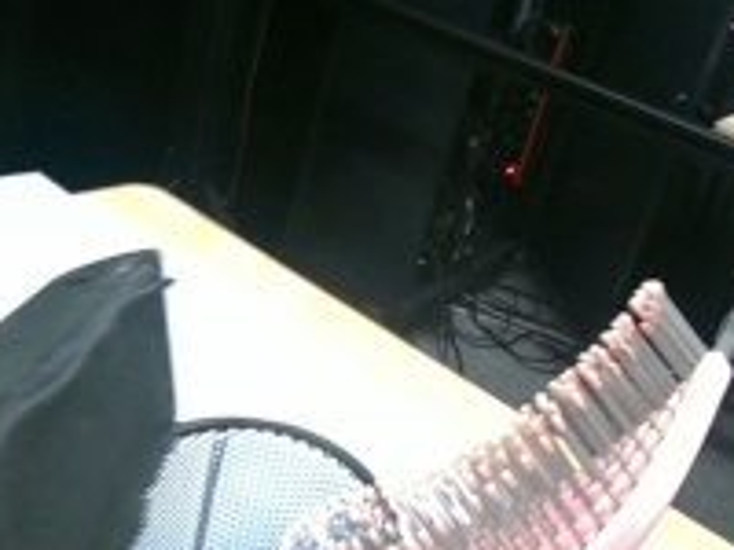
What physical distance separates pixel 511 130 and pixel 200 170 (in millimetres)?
810

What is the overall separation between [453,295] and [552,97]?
86.1 centimetres

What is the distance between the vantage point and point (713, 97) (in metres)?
1.462

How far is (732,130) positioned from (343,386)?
84.4 centimetres

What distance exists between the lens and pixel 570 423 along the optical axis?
0.160 m

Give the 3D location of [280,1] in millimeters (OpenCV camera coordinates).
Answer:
(-154, -498, 1448)

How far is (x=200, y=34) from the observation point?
4.717 feet

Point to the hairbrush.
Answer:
[533,518]

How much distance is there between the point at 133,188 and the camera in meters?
0.668

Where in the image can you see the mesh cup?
[211, 526]

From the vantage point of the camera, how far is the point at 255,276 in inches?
23.21

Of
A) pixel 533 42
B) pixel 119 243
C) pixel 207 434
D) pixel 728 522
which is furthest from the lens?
pixel 533 42

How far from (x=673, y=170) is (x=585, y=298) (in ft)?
1.249

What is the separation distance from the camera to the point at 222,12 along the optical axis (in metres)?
1.404

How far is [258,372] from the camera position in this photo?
1.541 ft

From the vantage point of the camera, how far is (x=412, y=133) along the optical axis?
1.576m

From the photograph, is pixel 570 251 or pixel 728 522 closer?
pixel 728 522

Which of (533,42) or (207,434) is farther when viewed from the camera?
(533,42)

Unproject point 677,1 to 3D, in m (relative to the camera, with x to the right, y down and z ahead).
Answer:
(0.628, -0.554, 1.534)
